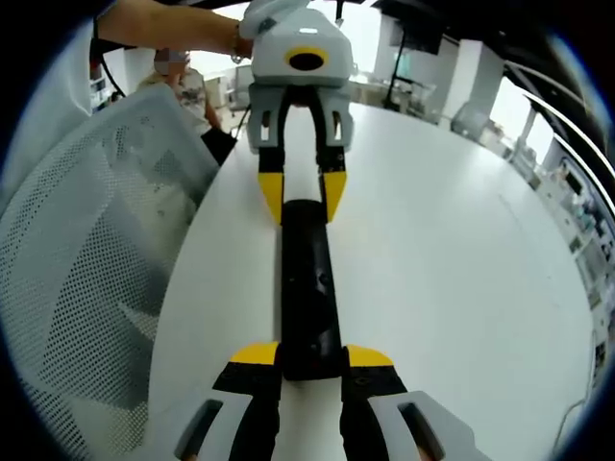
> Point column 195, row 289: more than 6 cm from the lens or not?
yes
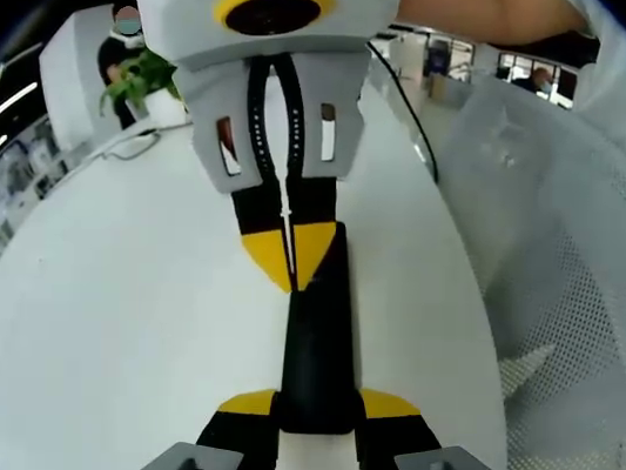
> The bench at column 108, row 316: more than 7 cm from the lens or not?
yes
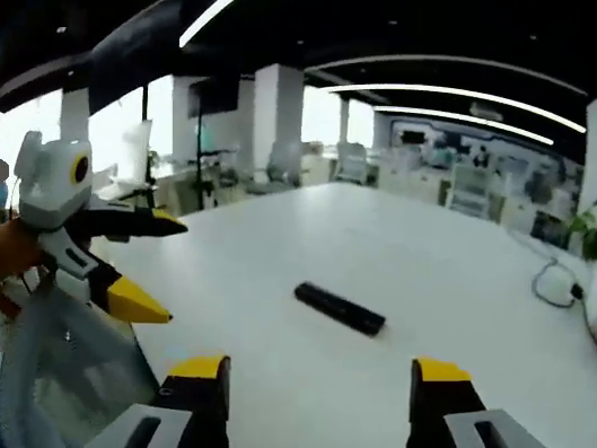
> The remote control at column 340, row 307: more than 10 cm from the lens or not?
yes
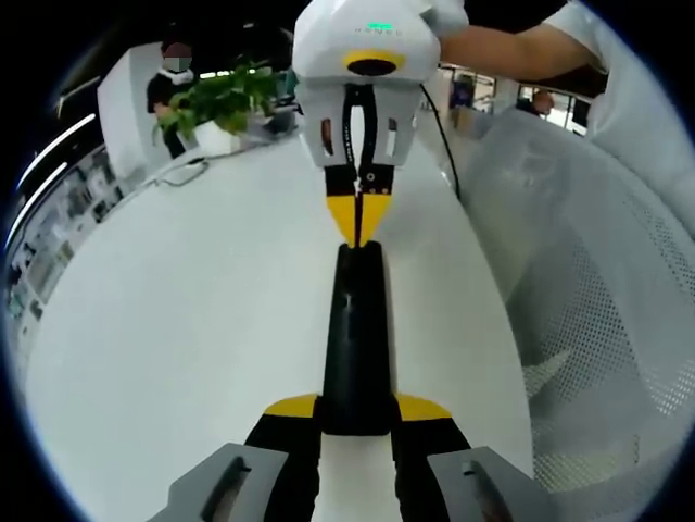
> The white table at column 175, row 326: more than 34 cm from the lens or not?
no
